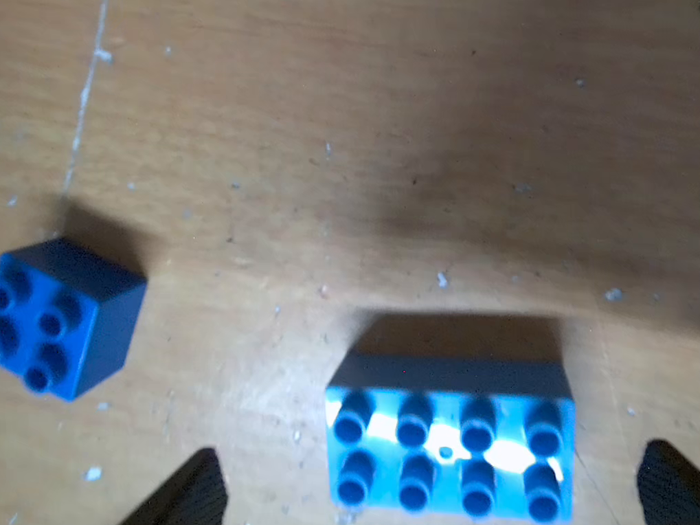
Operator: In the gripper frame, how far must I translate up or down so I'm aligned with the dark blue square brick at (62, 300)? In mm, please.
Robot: 11 up
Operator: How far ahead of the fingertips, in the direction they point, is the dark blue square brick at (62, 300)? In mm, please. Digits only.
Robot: 38
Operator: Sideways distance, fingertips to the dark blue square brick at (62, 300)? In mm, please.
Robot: 98 left
